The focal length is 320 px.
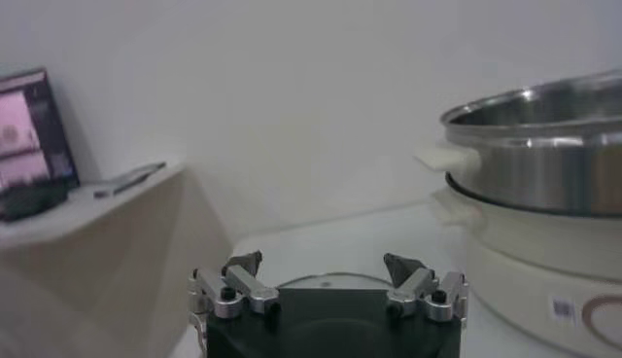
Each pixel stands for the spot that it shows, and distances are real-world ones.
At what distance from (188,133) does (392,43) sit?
470mm

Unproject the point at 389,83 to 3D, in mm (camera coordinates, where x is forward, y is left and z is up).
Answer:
(647, -155, 197)

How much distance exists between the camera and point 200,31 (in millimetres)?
652

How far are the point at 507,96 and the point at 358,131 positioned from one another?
0.976 feet

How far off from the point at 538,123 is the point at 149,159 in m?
0.743

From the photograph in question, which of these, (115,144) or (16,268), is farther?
(16,268)

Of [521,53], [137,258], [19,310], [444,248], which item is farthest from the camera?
[19,310]

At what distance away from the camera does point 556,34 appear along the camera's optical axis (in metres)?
0.595

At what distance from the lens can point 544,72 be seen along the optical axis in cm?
61.2

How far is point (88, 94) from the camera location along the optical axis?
0.703 meters

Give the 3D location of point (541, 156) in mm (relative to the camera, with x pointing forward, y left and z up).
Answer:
(257, -186, 20)

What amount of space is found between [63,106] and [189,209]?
36.1 centimetres

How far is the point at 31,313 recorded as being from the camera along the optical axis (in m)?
0.852

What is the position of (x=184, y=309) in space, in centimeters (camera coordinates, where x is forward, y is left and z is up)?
(81.7, 33.0, -33.2)

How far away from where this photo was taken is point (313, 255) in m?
0.594

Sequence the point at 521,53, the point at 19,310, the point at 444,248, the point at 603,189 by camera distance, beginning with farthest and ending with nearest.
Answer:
the point at 19,310
the point at 521,53
the point at 444,248
the point at 603,189

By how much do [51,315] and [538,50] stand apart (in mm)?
1312

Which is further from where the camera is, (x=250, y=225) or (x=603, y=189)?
(x=250, y=225)

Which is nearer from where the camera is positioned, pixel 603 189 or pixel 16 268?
pixel 603 189

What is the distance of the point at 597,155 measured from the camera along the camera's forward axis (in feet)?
0.760

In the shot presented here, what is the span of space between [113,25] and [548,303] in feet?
2.813

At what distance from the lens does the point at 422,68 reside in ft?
2.083

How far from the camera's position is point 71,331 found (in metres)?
0.860
